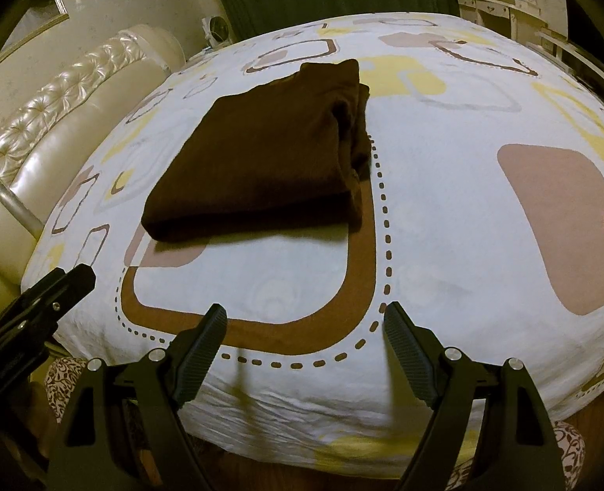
Tell me: pixel (173, 173) or the patterned sheet @ (443, 231), which is nearer the camera?
Answer: The closer one is the patterned sheet @ (443, 231).
What is the distance between the camera and pixel (334, 47)?
Answer: Looks like 43.8 centimetres.
farther from camera: pixel (230, 376) or pixel (153, 125)?
Answer: Pixel (153, 125) is farther.
